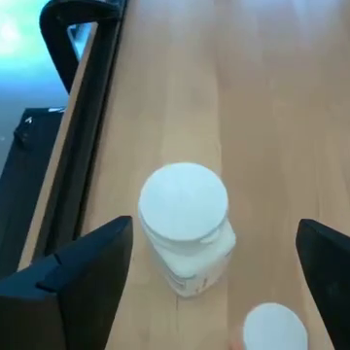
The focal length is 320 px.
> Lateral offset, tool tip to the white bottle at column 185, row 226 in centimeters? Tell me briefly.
Close to 1.1 cm left.
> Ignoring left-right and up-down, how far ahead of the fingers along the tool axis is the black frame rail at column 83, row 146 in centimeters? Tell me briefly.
About 13.6 cm.
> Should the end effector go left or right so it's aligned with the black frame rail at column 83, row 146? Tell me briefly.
Confirmed: left.
